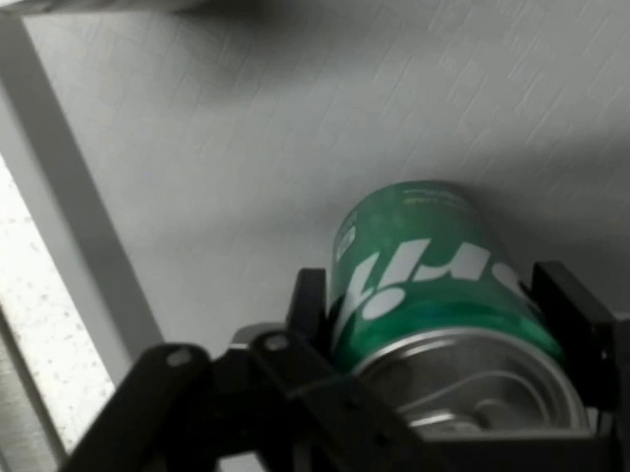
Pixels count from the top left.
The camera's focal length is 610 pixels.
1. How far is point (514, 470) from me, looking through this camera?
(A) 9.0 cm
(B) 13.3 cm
(A) 9.0 cm
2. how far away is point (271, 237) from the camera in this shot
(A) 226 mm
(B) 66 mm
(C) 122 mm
(A) 226 mm
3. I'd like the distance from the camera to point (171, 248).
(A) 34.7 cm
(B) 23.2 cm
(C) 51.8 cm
(B) 23.2 cm
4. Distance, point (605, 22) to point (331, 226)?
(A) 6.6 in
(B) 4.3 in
(B) 4.3 in
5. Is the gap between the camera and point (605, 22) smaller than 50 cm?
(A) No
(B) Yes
(B) Yes
